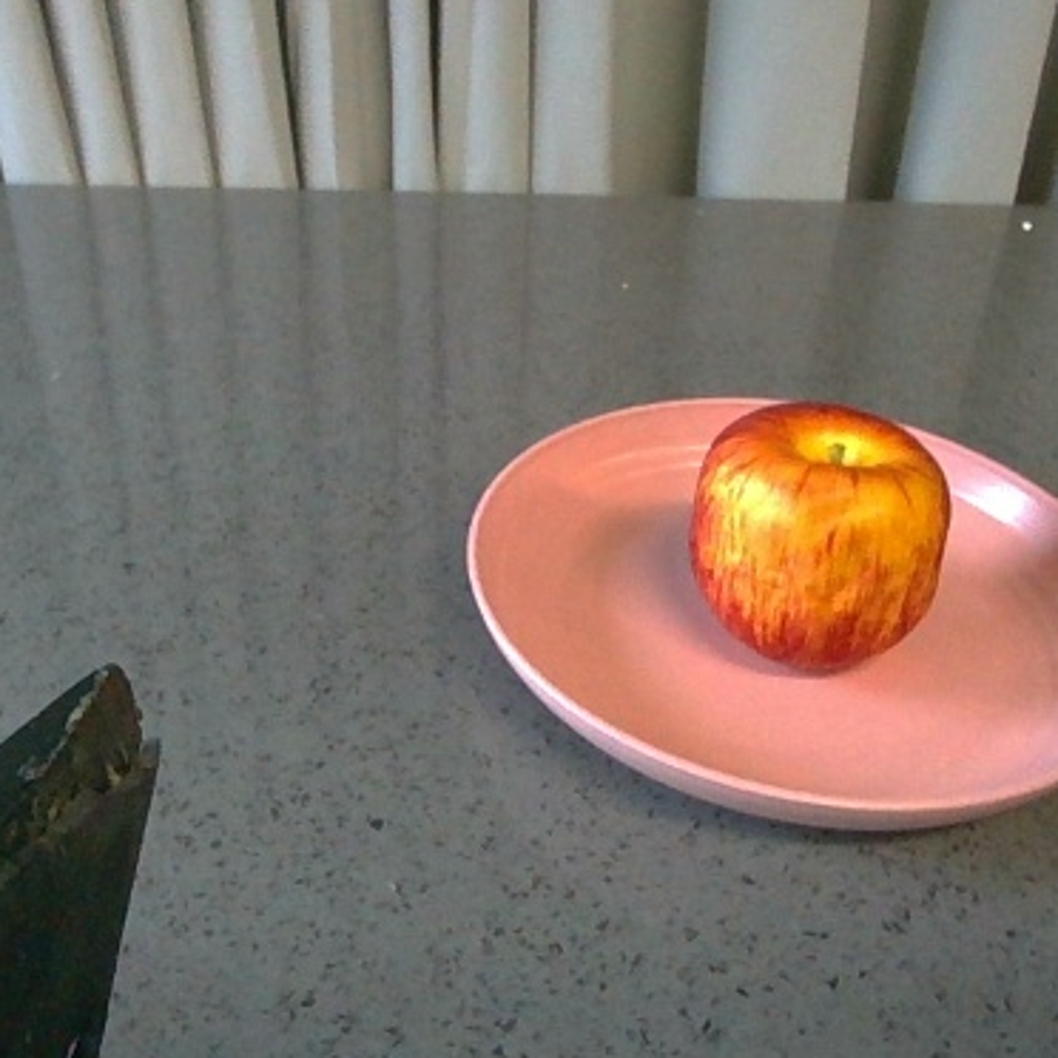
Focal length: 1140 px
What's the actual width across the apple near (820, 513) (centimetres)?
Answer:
Looks like 7 cm.
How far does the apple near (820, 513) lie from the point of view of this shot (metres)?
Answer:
That's 0.29 m.
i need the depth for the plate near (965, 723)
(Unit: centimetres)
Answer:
Around 31 cm.
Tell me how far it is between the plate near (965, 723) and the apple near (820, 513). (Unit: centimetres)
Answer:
Best guess: 7 cm.
